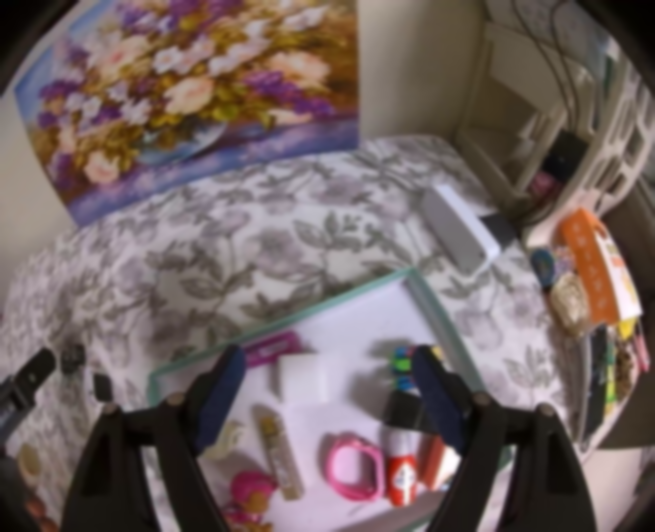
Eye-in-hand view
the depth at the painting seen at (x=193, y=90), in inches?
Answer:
9.1 inches.
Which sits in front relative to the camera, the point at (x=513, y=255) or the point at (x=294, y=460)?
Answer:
The point at (x=294, y=460).
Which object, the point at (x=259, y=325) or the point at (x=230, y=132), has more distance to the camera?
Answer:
The point at (x=230, y=132).
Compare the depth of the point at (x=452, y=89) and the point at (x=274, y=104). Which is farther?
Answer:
The point at (x=452, y=89).
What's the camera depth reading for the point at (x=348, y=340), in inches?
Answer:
9.2 inches.
